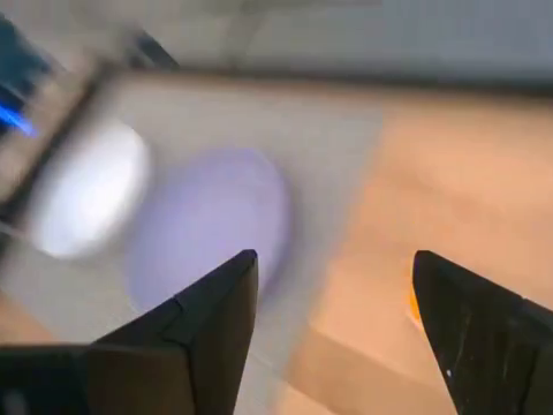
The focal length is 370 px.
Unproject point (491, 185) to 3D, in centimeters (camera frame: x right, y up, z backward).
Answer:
(16.0, 1.7, -26.6)

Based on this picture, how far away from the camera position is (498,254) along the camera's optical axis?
0.815 feet

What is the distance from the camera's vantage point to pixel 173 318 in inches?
2.63

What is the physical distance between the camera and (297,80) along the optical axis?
39.7cm

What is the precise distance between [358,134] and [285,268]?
13.7 cm

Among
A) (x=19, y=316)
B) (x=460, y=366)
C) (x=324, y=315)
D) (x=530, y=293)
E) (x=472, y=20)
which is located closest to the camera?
(x=460, y=366)

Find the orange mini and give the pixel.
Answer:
(413, 302)

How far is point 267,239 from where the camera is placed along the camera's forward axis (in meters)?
0.337

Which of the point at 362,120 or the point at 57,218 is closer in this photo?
the point at 362,120

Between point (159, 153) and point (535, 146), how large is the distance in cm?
38.4

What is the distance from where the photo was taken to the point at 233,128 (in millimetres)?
416

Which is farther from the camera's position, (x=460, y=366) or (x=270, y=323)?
(x=270, y=323)

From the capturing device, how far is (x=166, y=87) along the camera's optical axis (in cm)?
50.3

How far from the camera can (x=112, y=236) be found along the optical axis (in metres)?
0.439

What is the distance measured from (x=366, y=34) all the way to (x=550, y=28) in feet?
0.526

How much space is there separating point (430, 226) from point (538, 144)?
0.099 metres

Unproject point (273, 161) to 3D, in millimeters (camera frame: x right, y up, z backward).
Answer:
(-2, 45, -372)

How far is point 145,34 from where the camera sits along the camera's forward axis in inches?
22.71
